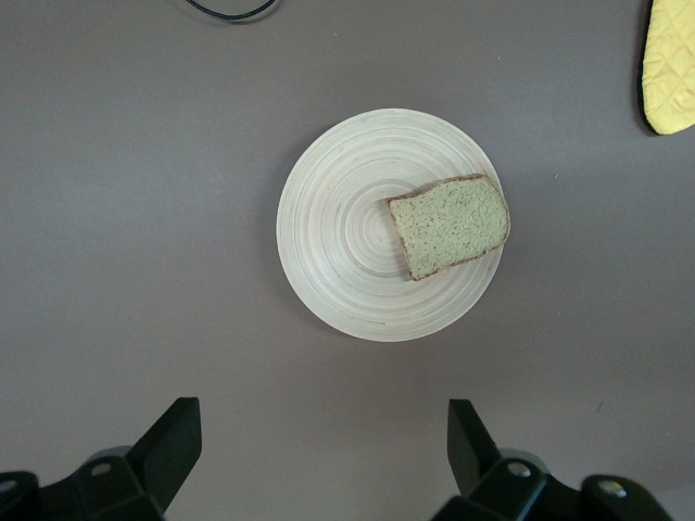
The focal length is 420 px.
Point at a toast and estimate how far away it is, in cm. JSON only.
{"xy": [447, 225], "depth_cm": 55.5}
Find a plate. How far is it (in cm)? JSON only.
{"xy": [336, 229], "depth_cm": 57.1}
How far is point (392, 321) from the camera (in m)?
0.59
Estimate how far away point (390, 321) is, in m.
0.59
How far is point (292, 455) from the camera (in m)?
0.63
